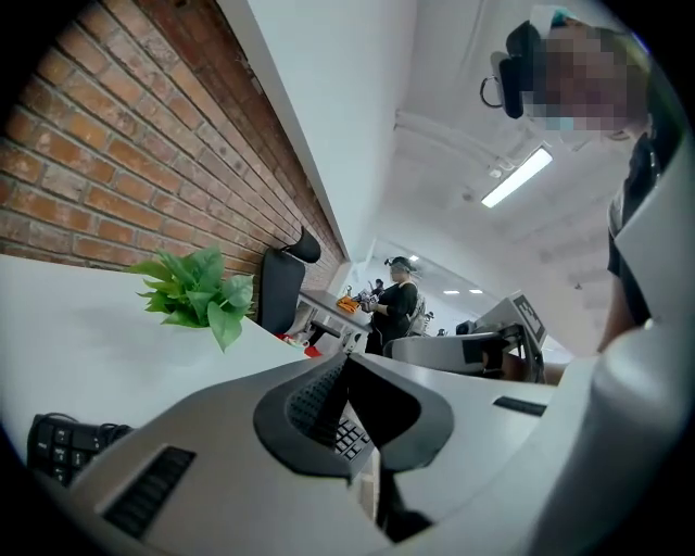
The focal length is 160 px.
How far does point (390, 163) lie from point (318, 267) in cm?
185.7

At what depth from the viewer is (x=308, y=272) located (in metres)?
1.642

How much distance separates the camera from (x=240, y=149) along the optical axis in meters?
0.430

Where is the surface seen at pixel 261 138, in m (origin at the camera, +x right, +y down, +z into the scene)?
(-0.319, -0.512, 0.474)

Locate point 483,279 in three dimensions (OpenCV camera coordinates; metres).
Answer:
(2.697, 0.113, 2.662)

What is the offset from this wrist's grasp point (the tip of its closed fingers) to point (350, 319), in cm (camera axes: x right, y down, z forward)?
(3.0, 35.0, 129.7)

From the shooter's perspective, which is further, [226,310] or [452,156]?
[452,156]

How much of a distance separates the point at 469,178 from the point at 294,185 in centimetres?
221.9

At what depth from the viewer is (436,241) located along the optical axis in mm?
2806

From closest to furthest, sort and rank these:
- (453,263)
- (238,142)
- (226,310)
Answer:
(226,310)
(238,142)
(453,263)

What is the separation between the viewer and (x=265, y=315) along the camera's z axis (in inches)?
31.00

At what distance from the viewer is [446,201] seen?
2389 millimetres

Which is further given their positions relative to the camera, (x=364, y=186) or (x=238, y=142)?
(x=364, y=186)

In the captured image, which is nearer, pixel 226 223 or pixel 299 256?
pixel 226 223

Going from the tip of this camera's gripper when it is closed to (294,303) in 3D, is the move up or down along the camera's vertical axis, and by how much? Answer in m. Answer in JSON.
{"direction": "down", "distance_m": 0.158}

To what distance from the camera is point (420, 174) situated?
2175 mm

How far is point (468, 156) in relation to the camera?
4.363 ft

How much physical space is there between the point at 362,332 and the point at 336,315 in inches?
10.79

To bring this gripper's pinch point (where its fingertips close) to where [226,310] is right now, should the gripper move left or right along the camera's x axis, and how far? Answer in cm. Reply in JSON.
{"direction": "left", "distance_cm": 21.0}

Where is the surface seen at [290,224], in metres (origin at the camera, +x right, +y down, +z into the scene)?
(-0.341, -0.307, 0.962)

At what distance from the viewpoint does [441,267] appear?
289.2 centimetres

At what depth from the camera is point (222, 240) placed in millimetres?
554

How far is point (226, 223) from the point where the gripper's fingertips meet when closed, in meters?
0.683

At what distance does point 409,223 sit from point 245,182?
289.8 centimetres

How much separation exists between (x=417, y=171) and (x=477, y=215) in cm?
126.7

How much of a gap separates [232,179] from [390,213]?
288.5cm

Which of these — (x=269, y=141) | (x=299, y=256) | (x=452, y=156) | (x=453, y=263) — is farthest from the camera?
(x=453, y=263)
